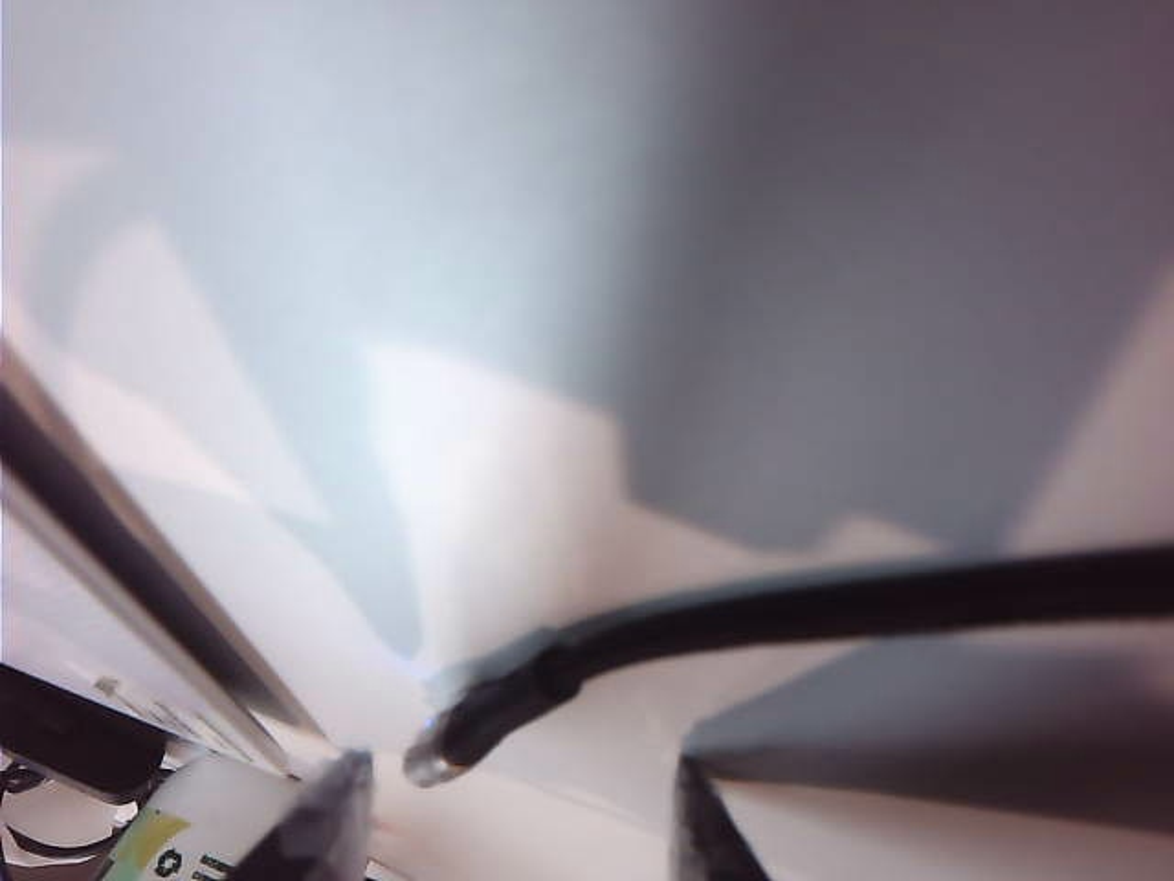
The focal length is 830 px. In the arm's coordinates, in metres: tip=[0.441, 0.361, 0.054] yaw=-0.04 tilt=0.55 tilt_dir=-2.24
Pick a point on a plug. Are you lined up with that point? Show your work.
Plug: at (435, 749)
Spot straight below the gripper: (523, 753)
Error right in the image ≈ -0.010 m
Error up in the image ≈ -0.003 m
Image right, in the arm's axes = (cos(yaw), sin(yaw)) = (cos(-0.04), sin(-0.04)) = (0.999, -0.040)
Image up, in the arm's axes = (-sin(yaw), cos(yaw)) = (0.040, 0.999)
Move = error right × image right + error up × image up = -0.010 × (0.999, -0.040) + (-0.003) × (0.040, 0.999) = (-0.010, -0.003) m
Goal = tip + move = (0.441, 0.361) + (-0.010, -0.003) = (0.431, 0.358) m
Length of the move = √((-0.010)² + (-0.003)²) = 0.010 m
Lined up (within 0.02 m)? 0.010 < 0.02, so yes
